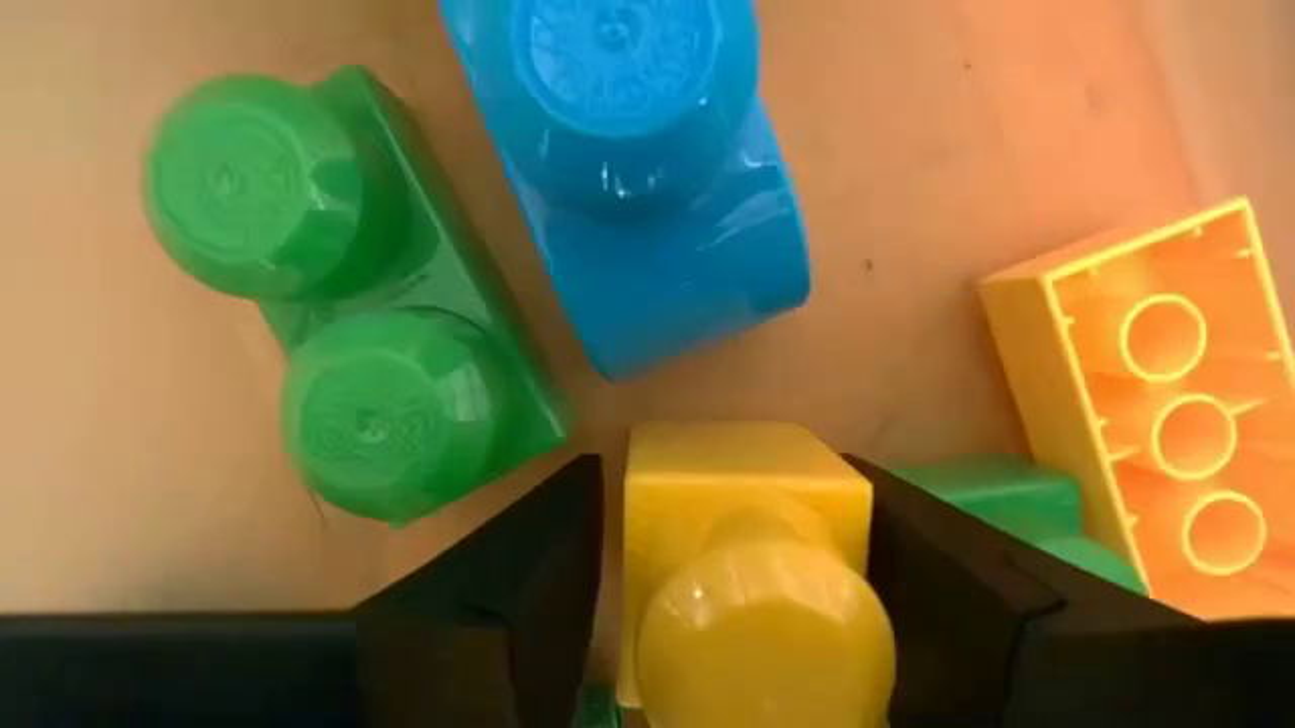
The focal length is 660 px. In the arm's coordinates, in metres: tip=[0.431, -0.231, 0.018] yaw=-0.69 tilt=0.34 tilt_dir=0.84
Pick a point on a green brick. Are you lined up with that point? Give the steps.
Green brick: pixel (347, 322)
Spot straight below the gripper: (712, 477)
Offset right in the image ≈ -0.048 m
Offset up in the image ≈ 0.025 m
Image right, in the arm's axes = (cos(yaw), sin(yaw)) = (cos(-0.69), sin(-0.69)) = (0.771, -0.637)
Image up, in the arm's axes = (-sin(yaw), cos(yaw)) = (0.637, 0.771)
Move = offset right × image right + offset up × image up = -0.048 × (0.771, -0.637) + 0.025 × (0.637, 0.771) = (-0.021, 0.050) m
Goal = tip + move = (0.431, -0.231) + (-0.021, 0.050) = (0.410, -0.181) m
Length of the move = √((-0.021)² + 0.050²) = 0.054 m
Lined up (within 0.02 m)? 0.054 ≥ 0.02, so no
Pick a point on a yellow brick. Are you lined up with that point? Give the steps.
Yellow brick: pixel (747, 530)
Spot straight below the gripper: (712, 477)
Offset right in the image ≈ -0.001 m
Offset up in the image ≈ 0.002 m
Image right, in the arm's axes = (cos(yaw), sin(yaw)) = (cos(-0.69), sin(-0.69)) = (0.771, -0.637)
Image up, in the arm's axes = (-sin(yaw), cos(yaw)) = (0.637, 0.771)
Move = offset right × image right + offset up × image up = -0.001 × (0.771, -0.637) + 0.002 × (0.637, 0.771) = (0.001, 0.002) m
Goal = tip + move = (0.431, -0.231) + (0.001, 0.002) = (0.432, -0.229) m
Length of the move = √(0.001² + 0.002²) = 0.002 m
Lined up (within 0.02 m)? 0.002 < 0.02, so yes
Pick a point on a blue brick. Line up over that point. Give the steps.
Blue brick: pixel (638, 172)
Spot straight below the gripper: (712, 477)
Offset right in the image ≈ -0.013 m
Offset up in the image ≈ 0.039 m
Image right, in the arm's axes = (cos(yaw), sin(yaw)) = (cos(-0.69), sin(-0.69)) = (0.771, -0.637)
Image up, in the arm's axes = (-sin(yaw), cos(yaw)) = (0.637, 0.771)
Move = offset right × image right + offset up × image up = -0.013 × (0.771, -0.637) + 0.039 × (0.637, 0.771) = (0.015, 0.038) m
Goal = tip + move = (0.431, -0.231) + (0.015, 0.038) = (0.446, -0.193) m
Length of the move = √(0.015² + 0.038²) = 0.041 m
Lined up before moving (within 0.02 m)? 0.041 ≥ 0.02, so no
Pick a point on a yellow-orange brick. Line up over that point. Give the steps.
Yellow-orange brick: pixel (1154, 385)
Spot straight below the gripper: (712, 477)
Offset right in the image ≈ 0.066 m
Offset up in the image ≈ 0.016 m
Image right, in the arm's axes = (cos(yaw), sin(yaw)) = (cos(-0.69), sin(-0.69)) = (0.771, -0.637)
Image up, in the arm's axes = (-sin(yaw), cos(yaw)) = (0.637, 0.771)
Move = offset right × image right + offset up × image up = 0.066 × (0.771, -0.637) + 0.016 × (0.637, 0.771) = (0.061, -0.030) m
Goal = tip + move = (0.431, -0.231) + (0.061, -0.030) = (0.492, -0.261) m
Length of the move = √(0.061² + (-0.030)²) = 0.068 m
Lined up before moving (within 0.02 m)? 0.068 ≥ 0.02, so no
